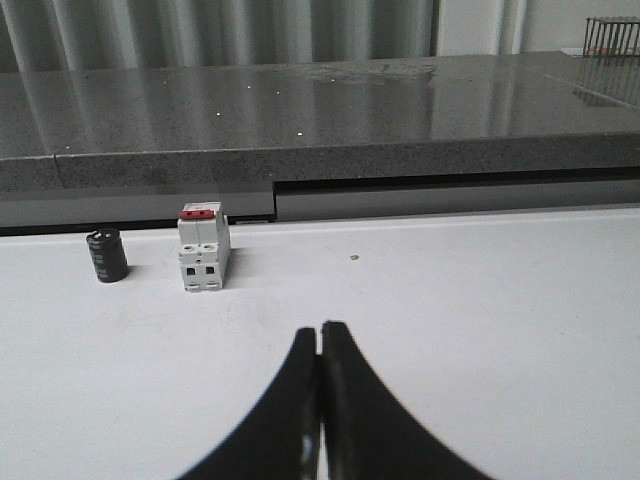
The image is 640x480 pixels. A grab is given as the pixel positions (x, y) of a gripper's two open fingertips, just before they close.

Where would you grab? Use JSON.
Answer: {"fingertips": [[80, 268], [137, 255]]}

